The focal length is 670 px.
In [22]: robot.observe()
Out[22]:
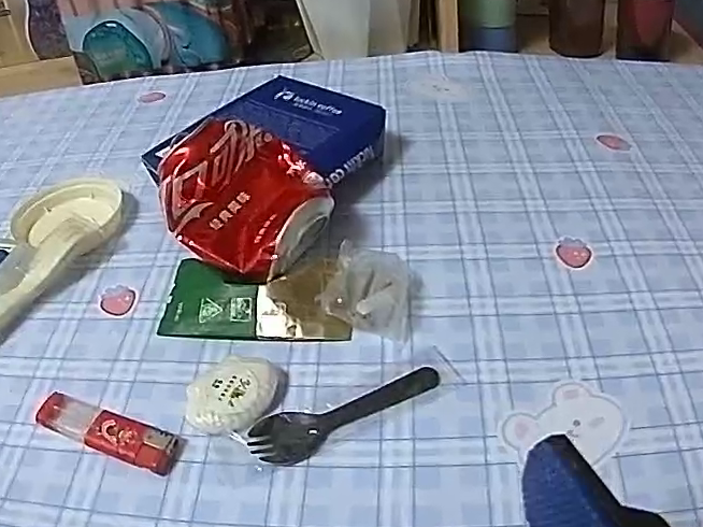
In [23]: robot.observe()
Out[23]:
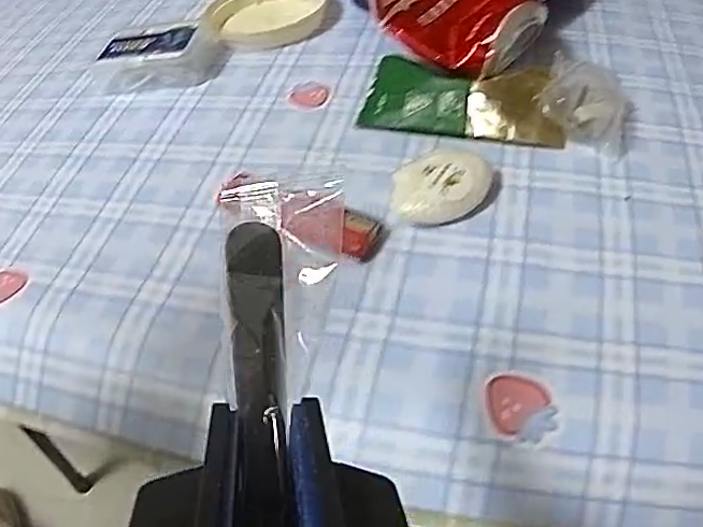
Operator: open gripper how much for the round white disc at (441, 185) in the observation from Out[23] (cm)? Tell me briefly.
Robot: 5.0 centimeters wide.
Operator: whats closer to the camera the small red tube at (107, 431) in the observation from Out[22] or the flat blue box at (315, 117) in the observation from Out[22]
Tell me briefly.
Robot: The small red tube, I think.
